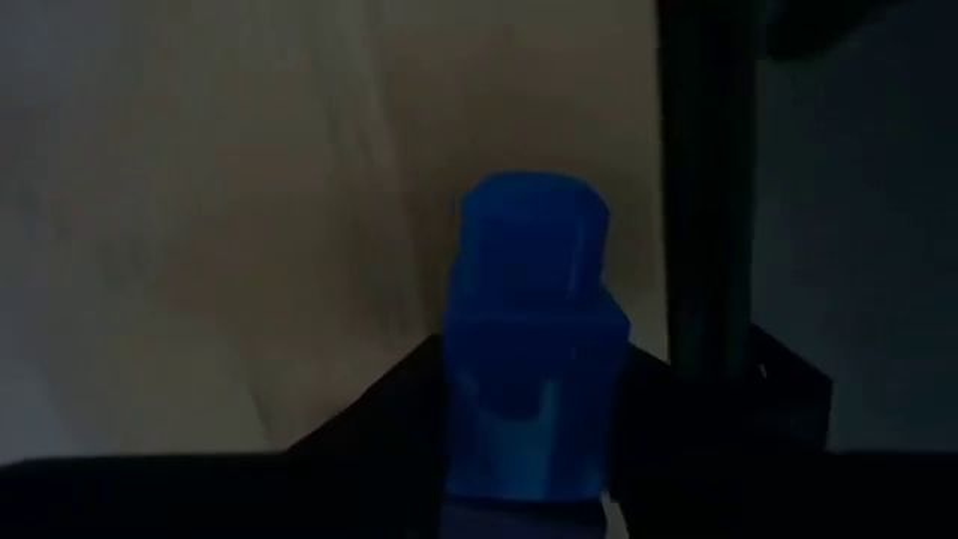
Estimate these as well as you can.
Operator: How far is the black frame rail at (704, 196) from the small blue block at (527, 345), in millimetres?
Robot: 60 millimetres
Operator: How wide is the small blue block where the fingers would close on it, in millimetres?
Robot: 31 millimetres
Operator: What length does the small blue block have, in millimetres?
Robot: 60 millimetres
